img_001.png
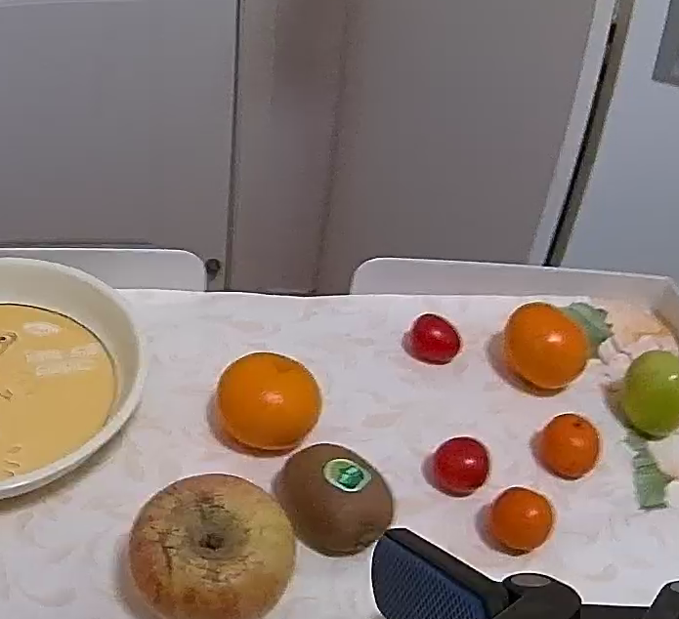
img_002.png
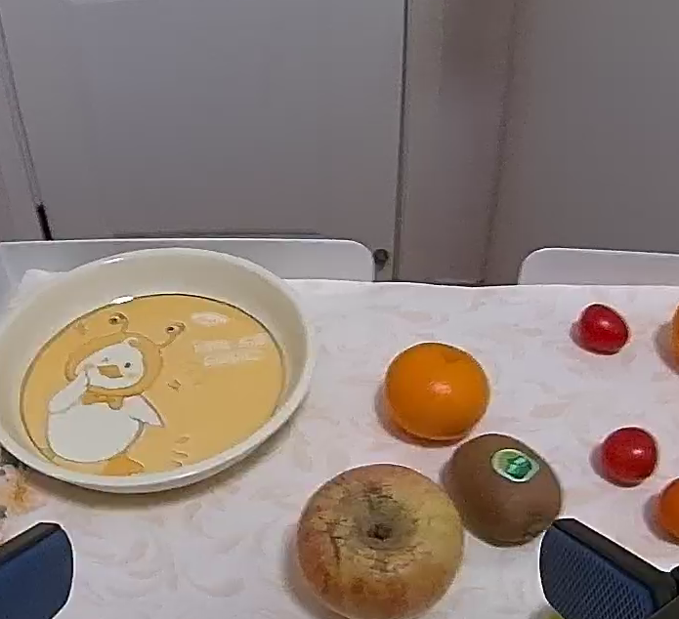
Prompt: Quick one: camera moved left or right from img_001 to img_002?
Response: left

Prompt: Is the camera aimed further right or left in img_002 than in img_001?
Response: left

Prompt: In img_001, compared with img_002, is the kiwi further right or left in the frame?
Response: left

